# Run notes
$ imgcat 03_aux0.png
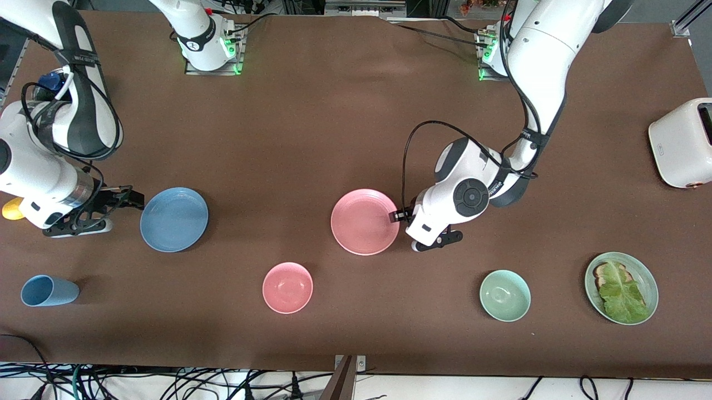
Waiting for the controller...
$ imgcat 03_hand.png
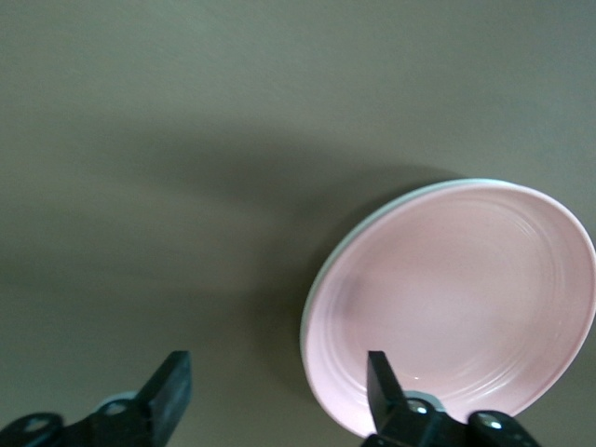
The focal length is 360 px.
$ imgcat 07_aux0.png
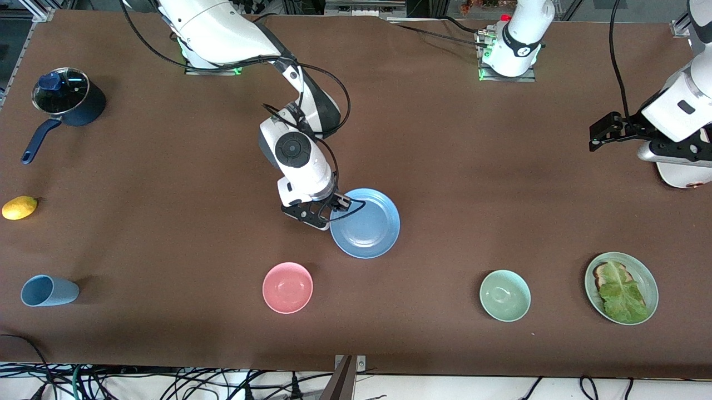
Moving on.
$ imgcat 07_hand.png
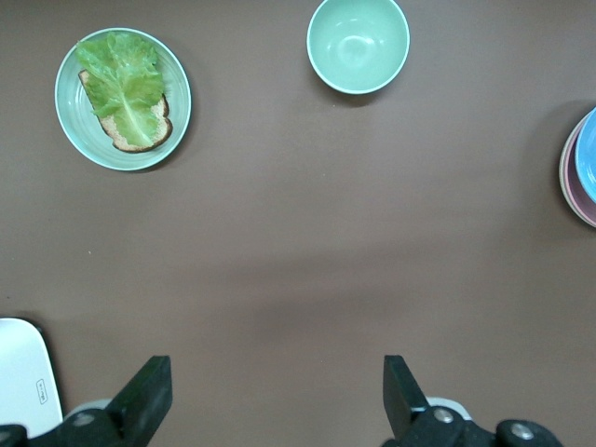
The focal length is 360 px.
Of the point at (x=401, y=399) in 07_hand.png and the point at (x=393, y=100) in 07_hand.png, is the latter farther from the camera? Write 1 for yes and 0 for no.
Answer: 1
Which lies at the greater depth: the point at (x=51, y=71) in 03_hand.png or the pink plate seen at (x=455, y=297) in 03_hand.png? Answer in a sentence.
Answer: The pink plate seen at (x=455, y=297) in 03_hand.png is farther.
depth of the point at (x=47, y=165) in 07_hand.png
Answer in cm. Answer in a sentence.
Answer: It's 55.9 centimeters away.
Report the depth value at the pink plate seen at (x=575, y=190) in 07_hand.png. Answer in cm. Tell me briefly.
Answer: Around 51.2 centimeters.
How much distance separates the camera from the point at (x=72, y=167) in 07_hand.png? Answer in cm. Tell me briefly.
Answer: 55.8 centimeters, roughly.
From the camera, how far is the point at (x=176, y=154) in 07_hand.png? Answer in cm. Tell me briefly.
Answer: Estimated at 55.1 centimeters.
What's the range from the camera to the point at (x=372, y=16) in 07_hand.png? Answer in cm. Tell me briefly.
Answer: 50.8 centimeters, roughly.
